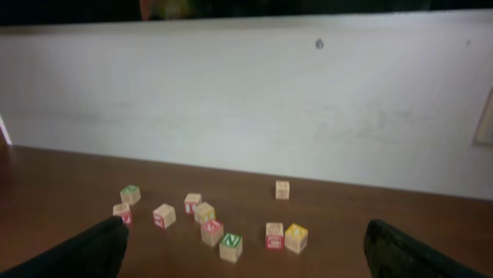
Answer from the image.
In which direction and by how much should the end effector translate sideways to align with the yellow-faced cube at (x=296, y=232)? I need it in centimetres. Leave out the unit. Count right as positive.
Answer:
+9.0
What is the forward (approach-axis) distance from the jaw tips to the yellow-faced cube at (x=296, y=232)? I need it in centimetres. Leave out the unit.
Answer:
25.5
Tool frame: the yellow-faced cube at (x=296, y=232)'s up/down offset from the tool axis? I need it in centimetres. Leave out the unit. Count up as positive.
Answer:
-25.8
